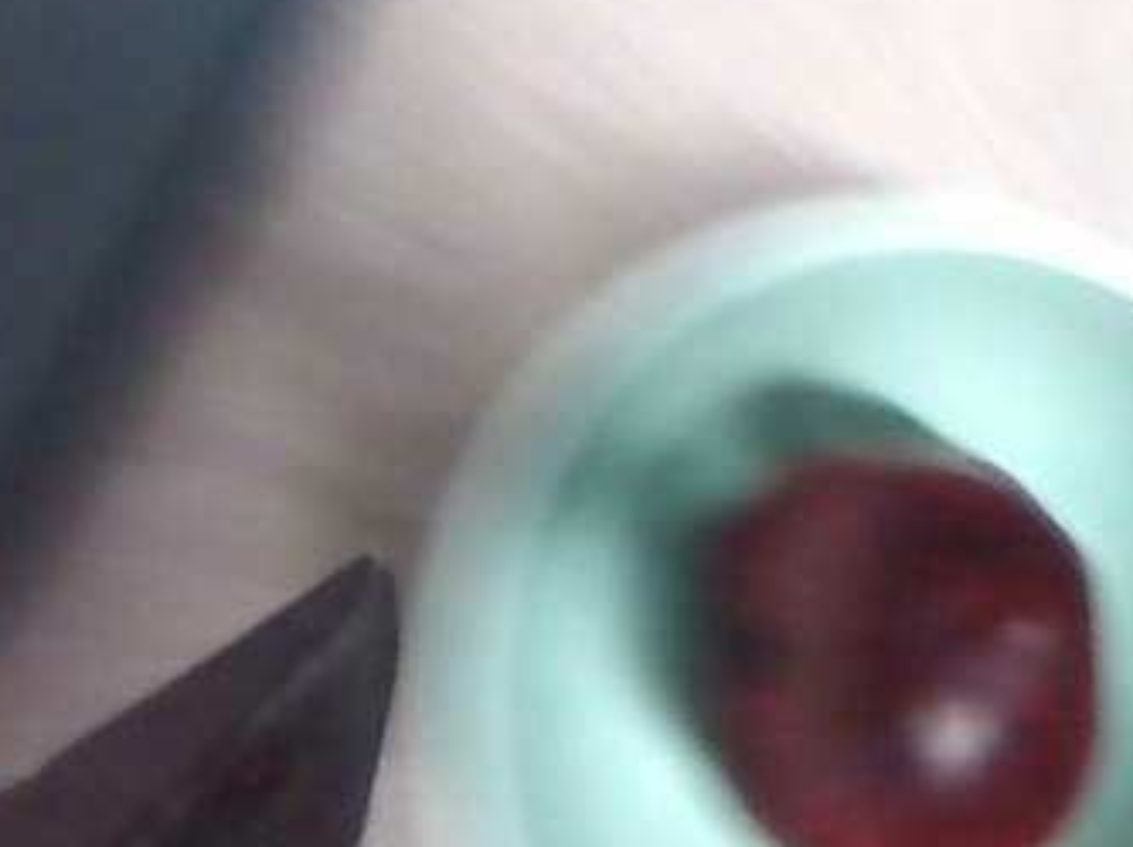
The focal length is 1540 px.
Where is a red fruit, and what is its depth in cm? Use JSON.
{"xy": [899, 665], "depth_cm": 19.2}
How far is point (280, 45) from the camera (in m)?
0.264
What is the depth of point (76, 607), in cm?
24.7
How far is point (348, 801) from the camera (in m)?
0.111
